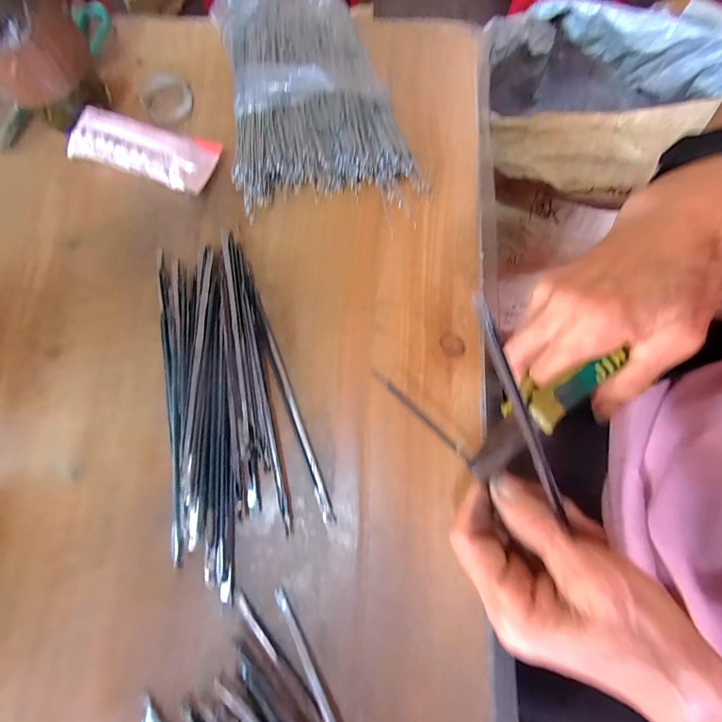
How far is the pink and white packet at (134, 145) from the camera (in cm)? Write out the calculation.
Opposite edges: (72, 129), (213, 172)
Physical size ≈ 12.9 cm
Apparent size = √((213 − 72)² + (172 − 129)²) = 147 px
Focal length ≈ 350 px
Depth = focal length × physical size ÷ apparent size = 350 × 12.9 ÷ 147 = 30.7 cm
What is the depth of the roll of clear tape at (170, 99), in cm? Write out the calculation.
Opposite edges: (140, 99), (194, 99)
Physical size ≈ 5.1 cm
Apparent size = 194 − 140 = 54 px
Depth = focal length × physical size ÷ apparent size = 350 × 5.1 ÷ 54 = 33.1 cm
